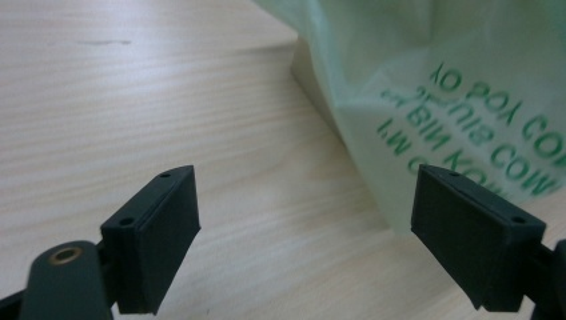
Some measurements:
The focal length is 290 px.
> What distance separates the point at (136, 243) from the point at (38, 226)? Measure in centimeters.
around 10.4cm
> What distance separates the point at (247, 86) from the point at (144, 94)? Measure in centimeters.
around 7.1cm
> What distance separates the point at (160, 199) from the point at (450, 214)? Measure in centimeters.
around 8.0cm
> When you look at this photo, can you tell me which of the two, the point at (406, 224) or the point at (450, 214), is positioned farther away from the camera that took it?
the point at (406, 224)
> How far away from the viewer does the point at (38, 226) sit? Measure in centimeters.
around 13.1cm
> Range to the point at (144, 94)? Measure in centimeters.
around 19.0cm
